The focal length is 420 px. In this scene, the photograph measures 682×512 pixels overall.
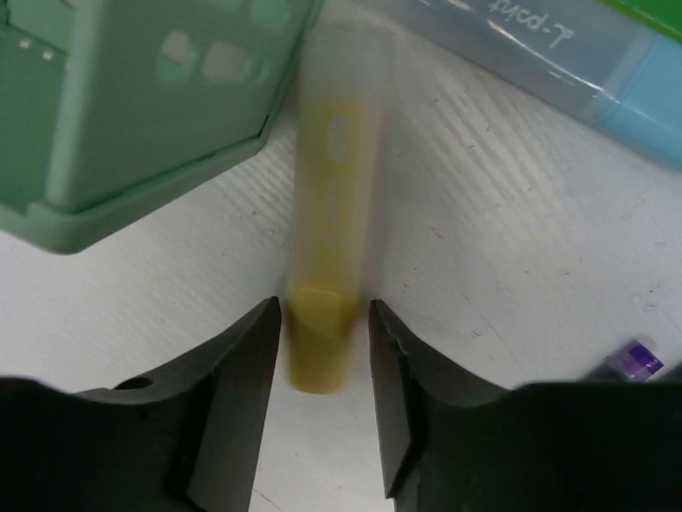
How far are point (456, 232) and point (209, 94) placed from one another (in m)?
0.09

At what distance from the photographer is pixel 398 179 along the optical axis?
13.1 centimetres

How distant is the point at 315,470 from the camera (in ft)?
0.61

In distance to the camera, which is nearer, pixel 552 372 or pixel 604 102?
pixel 604 102

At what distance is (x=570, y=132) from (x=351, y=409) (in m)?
0.13

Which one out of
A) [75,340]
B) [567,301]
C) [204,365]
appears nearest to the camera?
[204,365]

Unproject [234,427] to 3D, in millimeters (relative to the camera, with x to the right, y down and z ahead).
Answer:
(-22, 34, 86)

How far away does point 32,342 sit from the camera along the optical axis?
0.571ft

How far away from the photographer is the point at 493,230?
0.441ft

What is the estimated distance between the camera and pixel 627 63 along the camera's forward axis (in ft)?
0.33

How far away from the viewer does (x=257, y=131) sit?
4.54 inches

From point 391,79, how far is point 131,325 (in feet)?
0.44

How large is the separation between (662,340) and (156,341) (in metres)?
0.19

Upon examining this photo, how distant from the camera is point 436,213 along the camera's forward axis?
134 mm

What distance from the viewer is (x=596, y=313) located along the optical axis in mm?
142

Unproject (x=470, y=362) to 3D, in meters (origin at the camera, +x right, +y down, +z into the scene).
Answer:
(0.048, 0.037, 0.155)

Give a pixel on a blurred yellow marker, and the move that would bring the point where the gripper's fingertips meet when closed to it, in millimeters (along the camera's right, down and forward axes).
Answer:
(325, 320), offset (1, 3, -6)

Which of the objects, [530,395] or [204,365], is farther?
[204,365]
